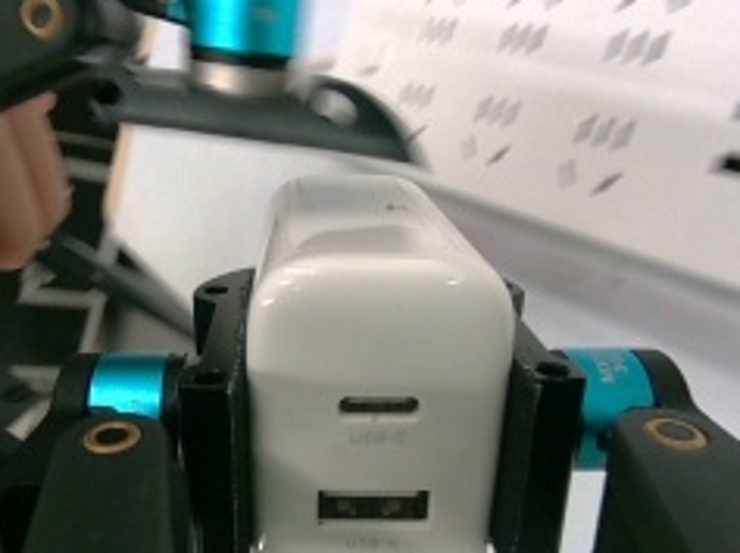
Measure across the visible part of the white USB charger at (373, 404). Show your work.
True span ≈ 3.0 cm
Opposite edges: (251, 404), (504, 404)
Apparent span = 504 - 251 = 253 px
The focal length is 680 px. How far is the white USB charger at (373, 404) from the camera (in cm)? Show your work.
Depth = focal length * true span / apparent span = 680 * 3.0 / 253 = 8.1 cm
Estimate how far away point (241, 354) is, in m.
0.083
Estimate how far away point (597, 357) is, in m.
0.087
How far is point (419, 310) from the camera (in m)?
0.076
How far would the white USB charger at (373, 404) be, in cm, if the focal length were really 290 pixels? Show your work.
Depth = focal length * true span / apparent span = 290 * 3.0 / 253 = 3.4 cm
